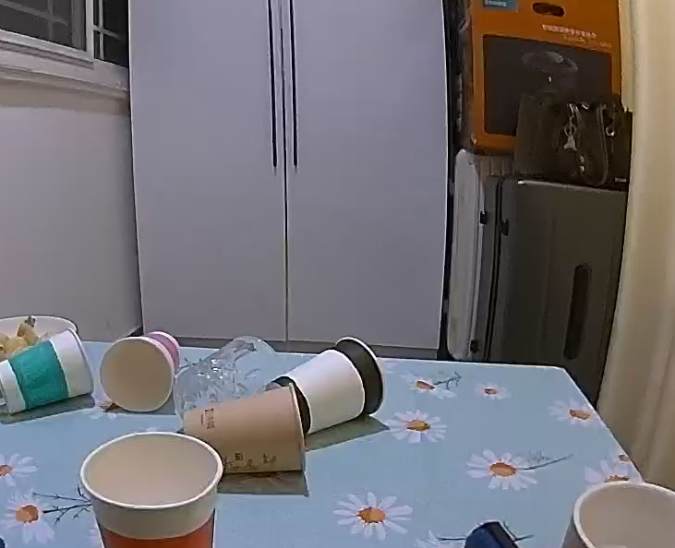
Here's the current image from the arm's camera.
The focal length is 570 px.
* **the orange-sleeved paper cup at x=157, y=527 depth:** 0.24 m
* **camera range to the teal-sleeved cup at x=44, y=375:** 0.50 m
* **the brown paper cup at x=249, y=439 depth value:** 0.40 m
* **camera proximity the white cabinet at x=284, y=59 vs the black white cup at x=335, y=387:** The black white cup
* **the point at x=328, y=217 or the pink cup at x=138, y=370 nearer camera:** The pink cup at x=138, y=370
* **range to the point at x=600, y=196:** 1.22 m
* **depth at the point at x=85, y=220:** 1.53 m
* **farthest of the point at x=82, y=375 and the point at x=176, y=60:** The point at x=176, y=60
